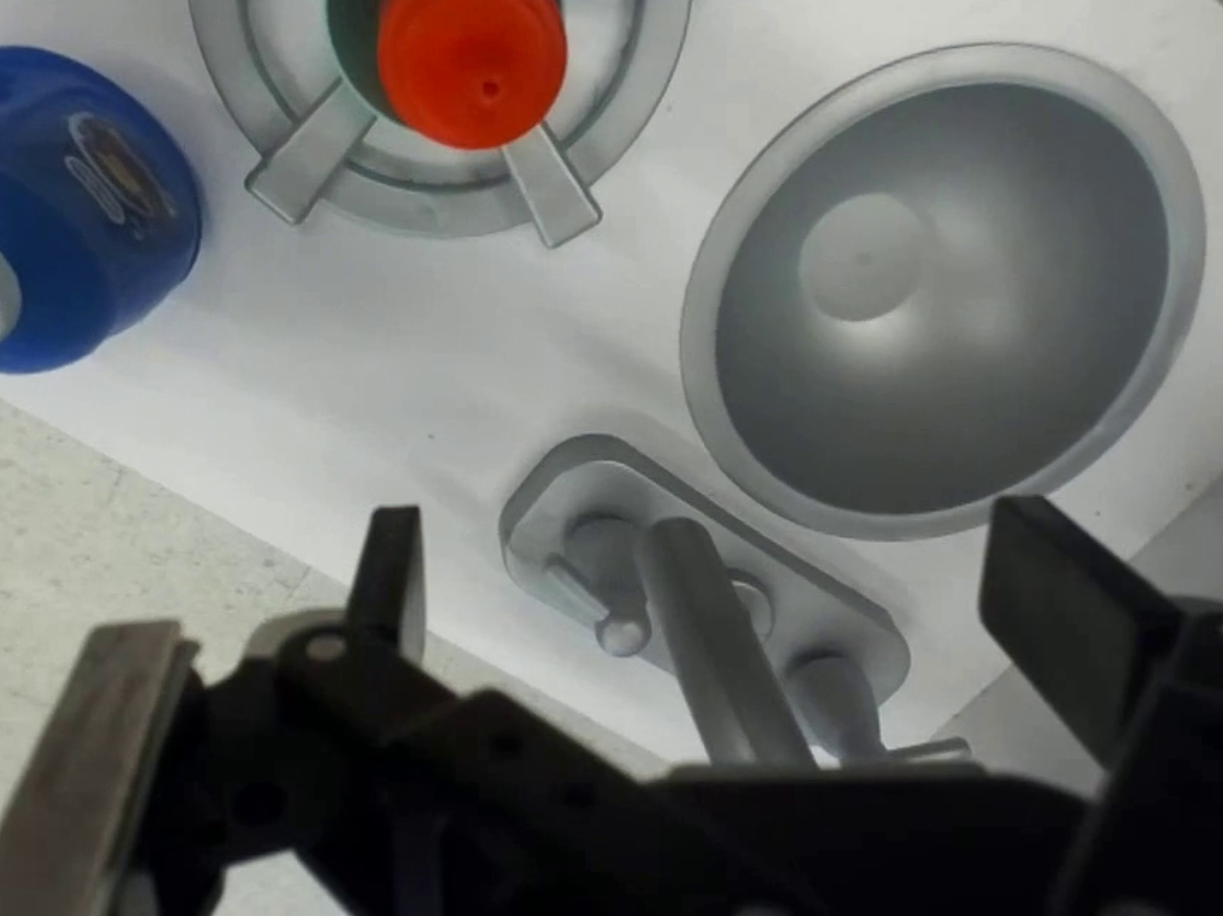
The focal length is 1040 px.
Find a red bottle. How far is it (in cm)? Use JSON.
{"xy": [472, 50], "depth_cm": 21.6}
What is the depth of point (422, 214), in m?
0.319
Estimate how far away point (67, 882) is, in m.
0.081
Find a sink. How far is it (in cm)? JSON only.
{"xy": [1034, 221], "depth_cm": 33.8}
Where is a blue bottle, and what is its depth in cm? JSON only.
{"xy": [27, 221], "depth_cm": 23.1}
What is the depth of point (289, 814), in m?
0.116
